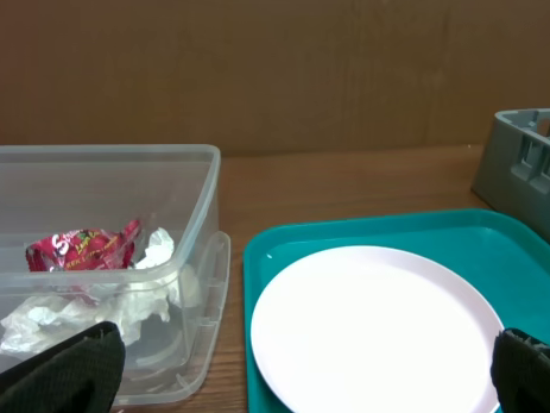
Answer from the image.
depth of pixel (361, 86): 0.570 m
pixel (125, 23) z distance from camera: 0.515 m
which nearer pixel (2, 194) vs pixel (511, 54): pixel (2, 194)
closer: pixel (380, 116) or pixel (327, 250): pixel (327, 250)
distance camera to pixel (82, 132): 0.588 m
